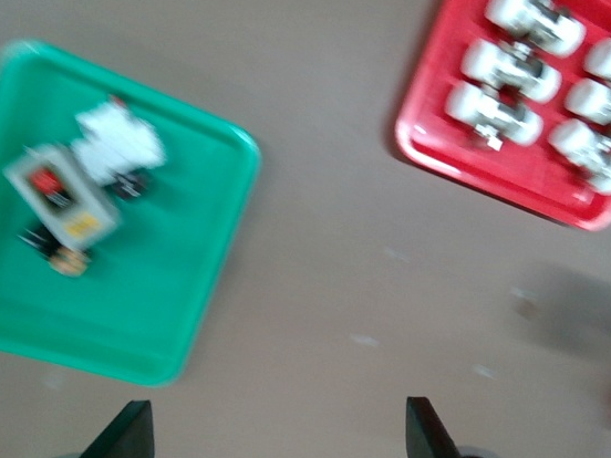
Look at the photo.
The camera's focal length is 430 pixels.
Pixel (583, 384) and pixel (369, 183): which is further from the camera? pixel (583, 384)
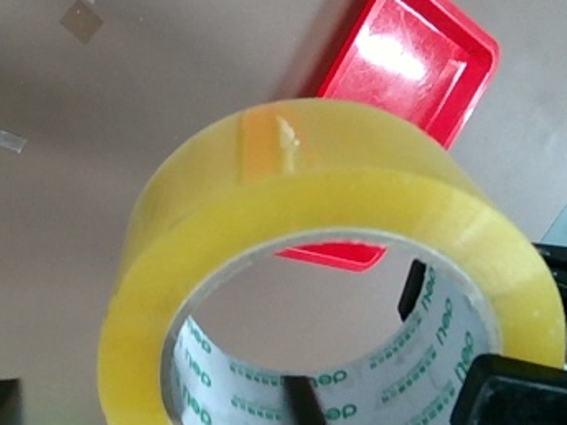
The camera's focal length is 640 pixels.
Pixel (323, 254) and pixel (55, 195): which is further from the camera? pixel (323, 254)
